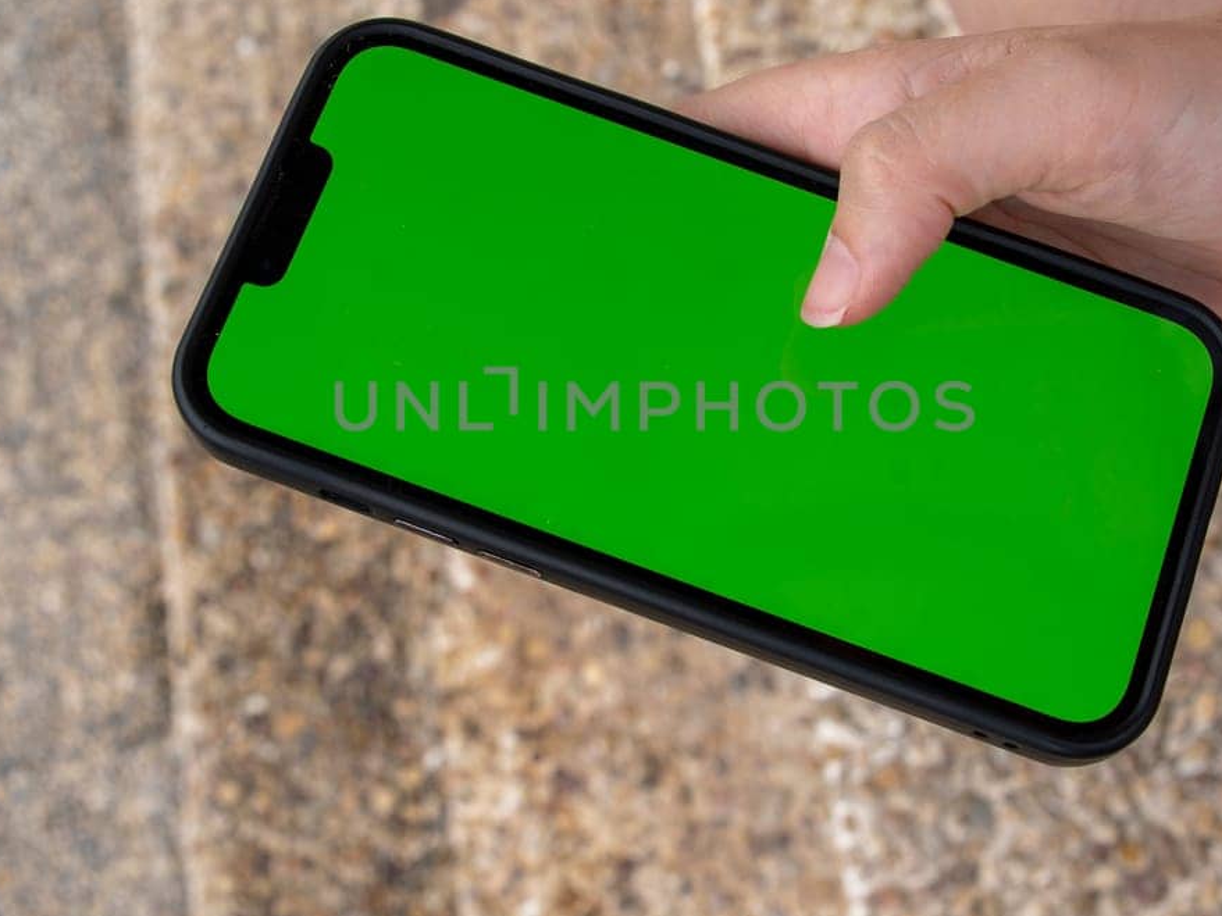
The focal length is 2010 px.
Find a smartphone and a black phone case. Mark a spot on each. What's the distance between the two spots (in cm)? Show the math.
Smartphone: pixel (708, 403), depth ~ 30.5 cm
Black phone case: pixel (661, 588), depth ~ 29.5 cm
Gap across the image ~ 2.8 cm
Depth gap = 30.5 - 29.5 = 1.0 cm
Distance = sqrt(gap across the image**2 + depth gap**2) = sqrt(2.8**2 + 1.0**2) = 3.0 cm
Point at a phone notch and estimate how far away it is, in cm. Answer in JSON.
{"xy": [288, 213], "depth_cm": 30.3}
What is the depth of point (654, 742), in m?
0.428
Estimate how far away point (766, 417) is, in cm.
30.5
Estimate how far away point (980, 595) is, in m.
0.298
